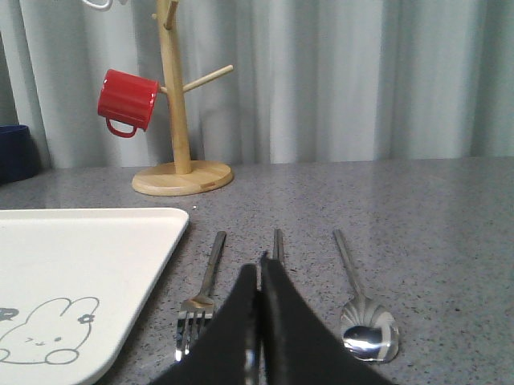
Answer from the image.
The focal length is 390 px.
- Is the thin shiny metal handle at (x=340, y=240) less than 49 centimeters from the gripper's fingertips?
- yes
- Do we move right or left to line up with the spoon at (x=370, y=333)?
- right
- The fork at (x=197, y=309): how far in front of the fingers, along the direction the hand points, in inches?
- about 4.7 inches
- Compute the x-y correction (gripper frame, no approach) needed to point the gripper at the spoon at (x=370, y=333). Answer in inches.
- right: 2.8 inches / down: 4.2 inches
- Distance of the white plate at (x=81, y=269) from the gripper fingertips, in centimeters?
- about 29.0 centimeters
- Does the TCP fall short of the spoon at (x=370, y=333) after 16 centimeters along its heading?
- no
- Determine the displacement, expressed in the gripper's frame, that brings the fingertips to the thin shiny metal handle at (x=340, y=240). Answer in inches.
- right: 3.1 inches / down: 4.7 inches / forward: 9.8 inches
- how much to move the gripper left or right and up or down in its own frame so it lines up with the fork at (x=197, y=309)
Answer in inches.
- left: 1.7 inches / down: 4.0 inches
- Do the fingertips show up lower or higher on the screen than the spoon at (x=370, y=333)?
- higher
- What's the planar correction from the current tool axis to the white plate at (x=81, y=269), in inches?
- left: 6.3 inches / down: 5.0 inches
